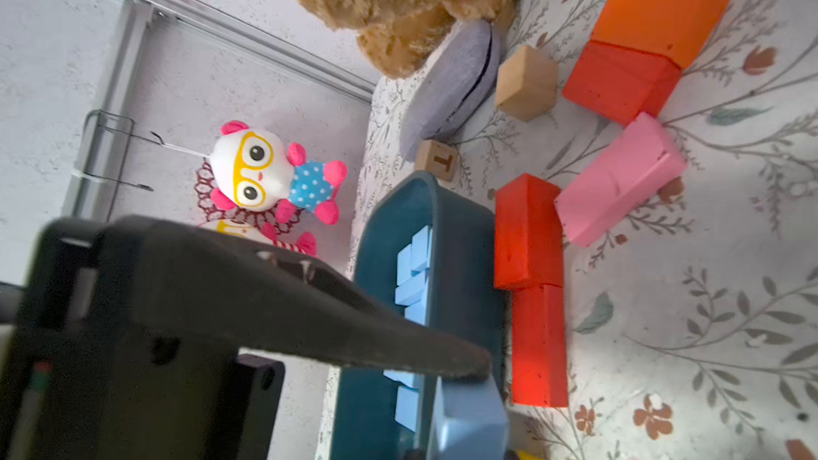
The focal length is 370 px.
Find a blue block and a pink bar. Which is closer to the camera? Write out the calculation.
Blue block: pixel (404, 399), depth ≈ 32.0 cm
Pink bar: pixel (637, 165), depth ≈ 16.7 cm
Comparison: 16.7 < 32.0
Answer: pink bar
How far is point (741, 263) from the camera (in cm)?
13.8
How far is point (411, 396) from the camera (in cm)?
30.9
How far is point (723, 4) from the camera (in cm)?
15.8
